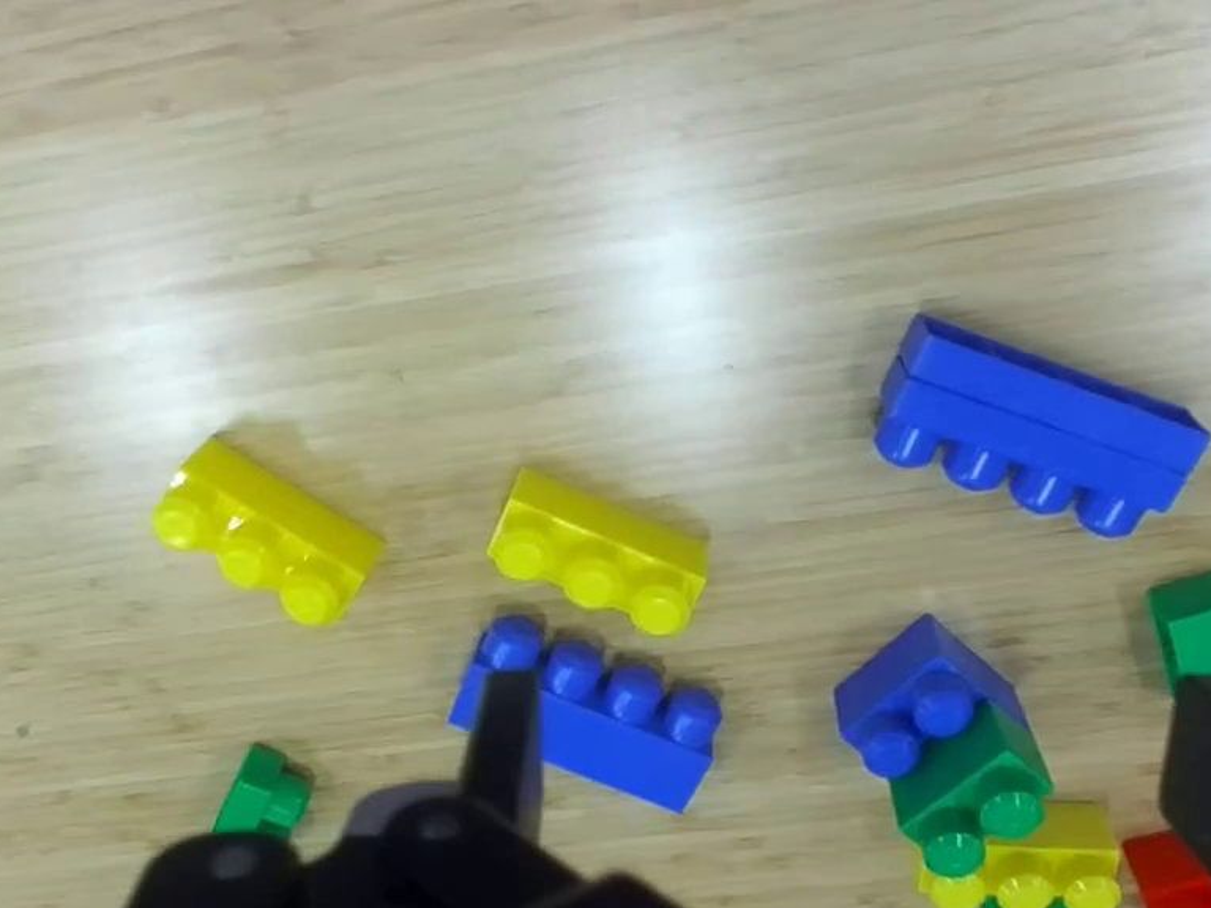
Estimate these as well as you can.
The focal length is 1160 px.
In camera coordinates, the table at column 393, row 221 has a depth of 19.5 in.
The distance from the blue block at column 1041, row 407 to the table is 11.2 in.
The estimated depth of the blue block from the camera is 18.9 in.
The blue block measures 2.4 in across.
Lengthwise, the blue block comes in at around 5.4 in.
